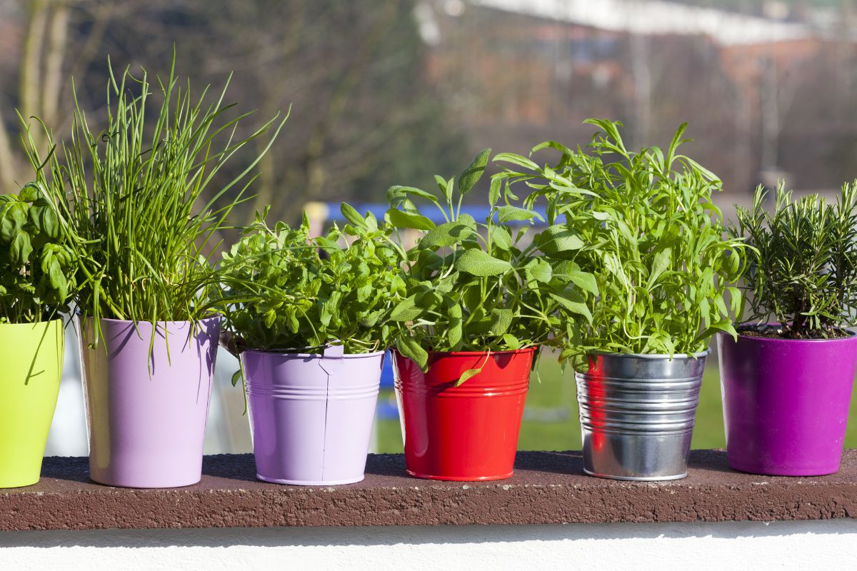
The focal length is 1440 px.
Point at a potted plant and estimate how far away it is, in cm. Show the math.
Location: (146, 273)
Endpoints: (143, 74), (146, 485)
Apparent span = √((146 - 143)² + (485 - 74)²) = 411 px
Actual span ≈ 36.9 cm
Distance = focal length · actual span / apparent span = 1440 · 36.9 / 411 = 129.3 cm
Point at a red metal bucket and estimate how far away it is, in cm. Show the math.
Location: (462, 413)
Endpoints: (408, 473), (530, 347)
Apparent span = √((530 - 408)² + (473 - 347)²) = 175 px
Actual span ≈ 16.1 cm
Distance = focal length · actual span / apparent span = 1440 · 16.1 / 175 = 132.5 cm
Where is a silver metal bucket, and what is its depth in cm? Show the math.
Location: (638, 415)
Endpoints: (611, 476), (665, 356)
Apparent span = √((665 - 611)² + (476 - 356)²) = 132 px
Actual span ≈ 12.0 cm
Distance = focal length · actual span / apparent span = 1440 · 12.0 / 132 = 130.9 cm
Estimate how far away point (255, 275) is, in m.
1.319
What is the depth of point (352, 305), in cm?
128.9
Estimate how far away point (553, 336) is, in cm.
136.2
